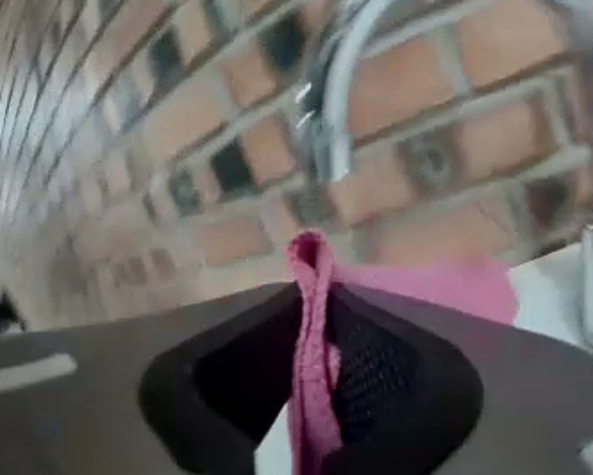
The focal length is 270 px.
### What depth does the camera see the spot at 143,36 at? Give it in cm.
Depth: 20.1 cm.

### What depth does the camera see the spot at 474,191 at? Give it in cm.
Depth: 16.8 cm.

### What depth does the camera see the spot at 517,59 at? Give it in cm.
Depth: 11.0 cm.

